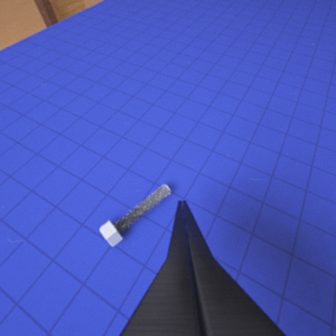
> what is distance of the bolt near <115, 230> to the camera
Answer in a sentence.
The bolt near <115, 230> is at a depth of 161 mm.
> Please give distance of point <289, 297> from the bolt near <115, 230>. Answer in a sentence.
The segment joining point <289, 297> and the bolt near <115, 230> has a length of 147 mm.
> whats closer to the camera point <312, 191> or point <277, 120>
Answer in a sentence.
Between point <312, 191> and point <277, 120>, the one that comes first in depth is point <312, 191>.
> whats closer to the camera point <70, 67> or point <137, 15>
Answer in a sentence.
In the comparison between point <70, 67> and point <137, 15>, the closer to the camera is point <70, 67>.
